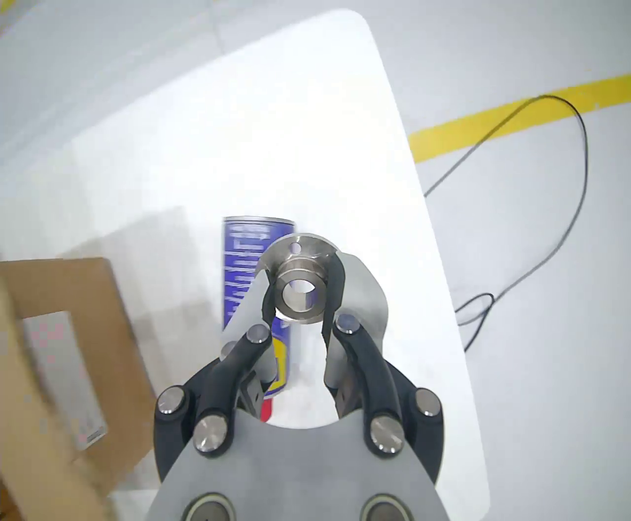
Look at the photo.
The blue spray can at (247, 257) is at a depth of 0.195 m.
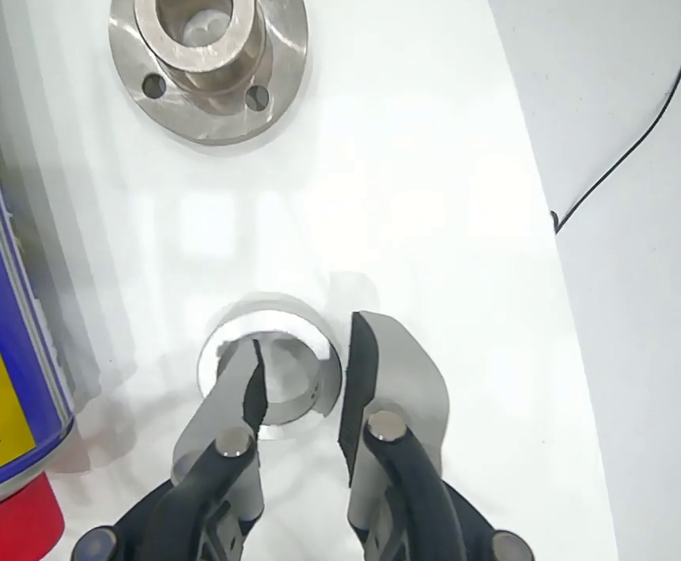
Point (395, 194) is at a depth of 0.137 m.
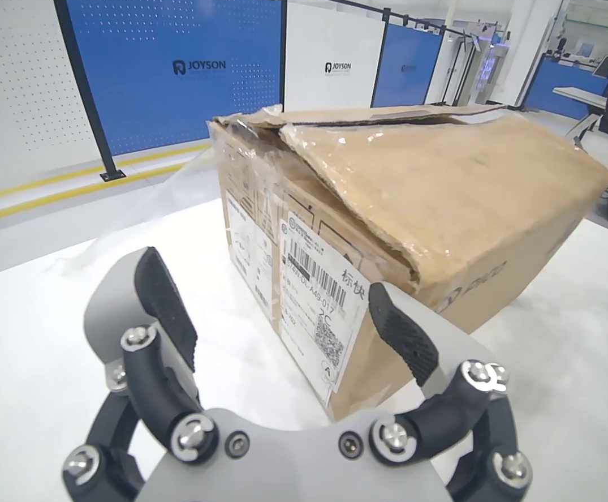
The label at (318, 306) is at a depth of 0.170 m.
